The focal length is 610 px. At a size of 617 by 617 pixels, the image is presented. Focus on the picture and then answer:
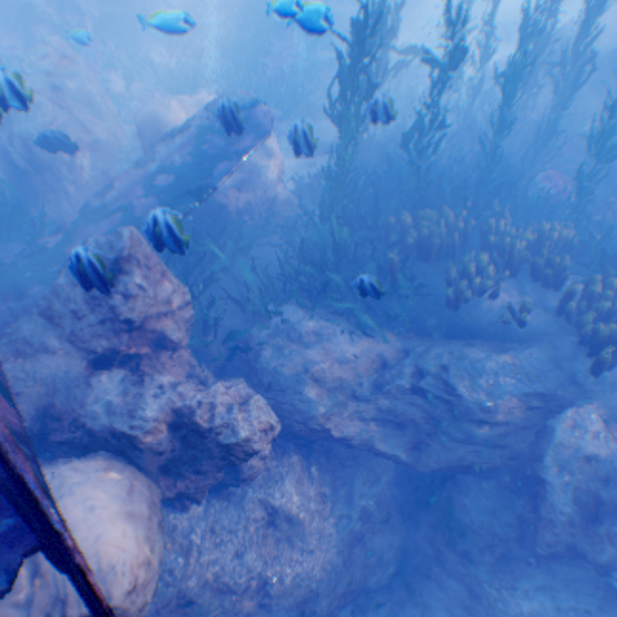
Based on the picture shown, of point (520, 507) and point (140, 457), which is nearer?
point (140, 457)

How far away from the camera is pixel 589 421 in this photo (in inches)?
356

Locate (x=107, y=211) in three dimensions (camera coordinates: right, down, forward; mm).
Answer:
(-3509, -1611, 10817)

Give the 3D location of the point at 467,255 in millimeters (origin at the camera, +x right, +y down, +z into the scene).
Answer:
(2725, -836, 11112)

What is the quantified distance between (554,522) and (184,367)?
6.11 m

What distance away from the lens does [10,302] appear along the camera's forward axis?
9422 millimetres

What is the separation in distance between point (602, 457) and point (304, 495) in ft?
14.7

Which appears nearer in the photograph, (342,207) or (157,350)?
(157,350)

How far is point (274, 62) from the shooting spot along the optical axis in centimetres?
2122

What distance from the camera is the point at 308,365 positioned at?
9557 millimetres

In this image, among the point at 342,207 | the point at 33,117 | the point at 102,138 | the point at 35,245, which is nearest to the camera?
the point at 35,245

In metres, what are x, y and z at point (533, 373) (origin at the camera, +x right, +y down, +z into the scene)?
(3.51, 1.09, 9.76)

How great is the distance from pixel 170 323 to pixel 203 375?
47.5 inches

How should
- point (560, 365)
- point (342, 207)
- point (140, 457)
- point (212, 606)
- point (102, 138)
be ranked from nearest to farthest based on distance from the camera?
point (140, 457) → point (212, 606) → point (560, 365) → point (342, 207) → point (102, 138)

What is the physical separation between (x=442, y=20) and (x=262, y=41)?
502 inches

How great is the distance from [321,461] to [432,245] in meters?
4.30

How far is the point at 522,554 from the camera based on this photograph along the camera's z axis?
32.9ft

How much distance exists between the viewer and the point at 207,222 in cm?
1311

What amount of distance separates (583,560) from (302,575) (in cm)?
442

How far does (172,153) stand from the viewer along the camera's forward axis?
1137 cm

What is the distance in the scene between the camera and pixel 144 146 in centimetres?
1326

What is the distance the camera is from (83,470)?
256 inches

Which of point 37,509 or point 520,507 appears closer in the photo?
point 37,509
